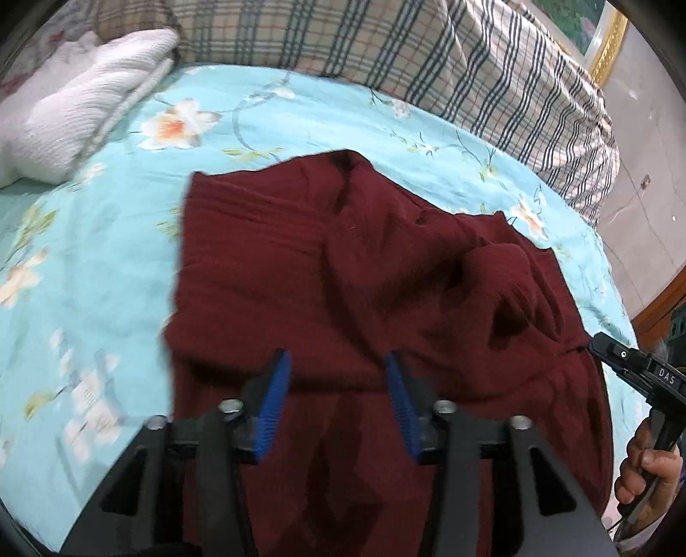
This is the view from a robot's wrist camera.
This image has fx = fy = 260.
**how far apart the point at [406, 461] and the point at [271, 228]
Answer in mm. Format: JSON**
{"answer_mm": 177}

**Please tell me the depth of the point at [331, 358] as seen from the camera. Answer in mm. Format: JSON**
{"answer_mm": 147}

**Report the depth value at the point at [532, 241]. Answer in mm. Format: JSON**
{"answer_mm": 350}

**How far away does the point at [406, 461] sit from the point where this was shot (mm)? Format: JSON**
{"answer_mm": 128}

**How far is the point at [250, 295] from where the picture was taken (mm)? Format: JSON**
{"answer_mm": 152}

